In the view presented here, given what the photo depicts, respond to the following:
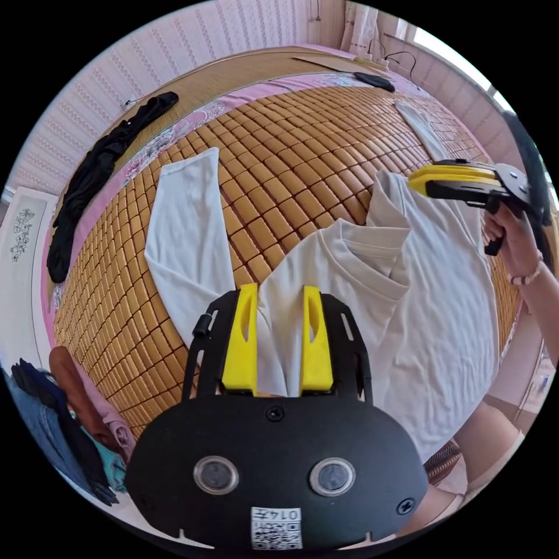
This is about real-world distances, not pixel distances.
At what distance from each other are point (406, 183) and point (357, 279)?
0.182 metres

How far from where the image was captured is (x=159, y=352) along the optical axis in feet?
0.576

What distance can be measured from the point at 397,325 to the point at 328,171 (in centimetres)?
22.4

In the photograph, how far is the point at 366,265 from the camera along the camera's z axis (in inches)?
6.59

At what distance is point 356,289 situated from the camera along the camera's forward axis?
0.171 metres

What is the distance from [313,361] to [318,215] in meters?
0.171

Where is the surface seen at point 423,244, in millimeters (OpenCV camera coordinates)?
(201, -59, 180)

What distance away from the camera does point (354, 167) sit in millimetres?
192

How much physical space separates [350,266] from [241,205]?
152mm

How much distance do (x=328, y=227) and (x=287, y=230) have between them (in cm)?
4.7

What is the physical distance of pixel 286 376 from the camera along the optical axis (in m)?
0.161

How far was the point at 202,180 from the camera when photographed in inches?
7.71

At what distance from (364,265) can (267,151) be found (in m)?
0.218

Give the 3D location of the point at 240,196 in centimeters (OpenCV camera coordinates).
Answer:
(-5.5, -11.7, 19.3)

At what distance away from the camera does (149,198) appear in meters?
0.201

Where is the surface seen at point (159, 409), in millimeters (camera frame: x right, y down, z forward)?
(-188, 189, 165)

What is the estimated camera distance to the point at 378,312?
0.169 meters

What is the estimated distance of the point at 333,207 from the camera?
0.187 metres
